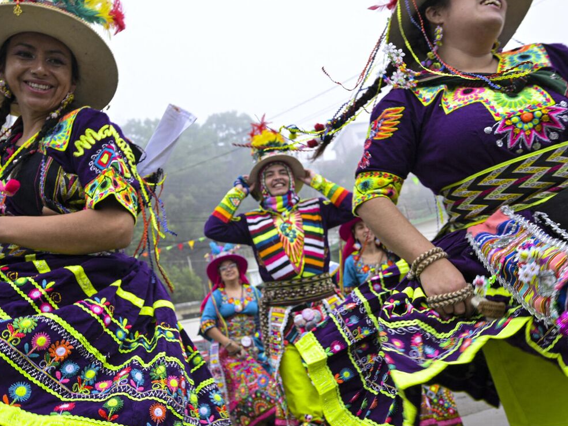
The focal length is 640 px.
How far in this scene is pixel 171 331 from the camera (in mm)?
2056

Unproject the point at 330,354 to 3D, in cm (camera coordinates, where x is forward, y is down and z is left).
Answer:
(188, 42, -14)

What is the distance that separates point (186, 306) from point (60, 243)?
102 ft

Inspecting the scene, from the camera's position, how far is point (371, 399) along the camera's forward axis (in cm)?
181

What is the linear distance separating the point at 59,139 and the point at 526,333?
1547 mm

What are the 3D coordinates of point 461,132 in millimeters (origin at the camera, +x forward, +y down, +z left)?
(1807, -232, -513)

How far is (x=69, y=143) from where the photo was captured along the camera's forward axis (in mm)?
2109

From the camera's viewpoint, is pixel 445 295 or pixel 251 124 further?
pixel 251 124

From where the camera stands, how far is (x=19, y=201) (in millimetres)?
2169

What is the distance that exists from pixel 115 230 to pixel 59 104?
68 cm

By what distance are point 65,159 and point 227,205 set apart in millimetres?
2767

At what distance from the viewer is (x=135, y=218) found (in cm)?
204

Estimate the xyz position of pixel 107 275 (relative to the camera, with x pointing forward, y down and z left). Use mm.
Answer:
(2040, 193, 541)

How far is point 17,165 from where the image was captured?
7.29ft

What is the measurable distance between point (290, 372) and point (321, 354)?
0.27m

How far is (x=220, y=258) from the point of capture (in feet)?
20.8

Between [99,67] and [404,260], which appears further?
[99,67]

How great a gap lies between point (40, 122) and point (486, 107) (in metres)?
1.57

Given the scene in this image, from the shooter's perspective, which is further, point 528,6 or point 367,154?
point 528,6

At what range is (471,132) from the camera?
1789mm

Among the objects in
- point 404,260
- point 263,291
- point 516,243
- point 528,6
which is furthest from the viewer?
point 263,291

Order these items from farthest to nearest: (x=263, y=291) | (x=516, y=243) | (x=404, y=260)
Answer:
(x=263, y=291) → (x=404, y=260) → (x=516, y=243)

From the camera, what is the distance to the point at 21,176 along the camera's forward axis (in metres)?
2.18
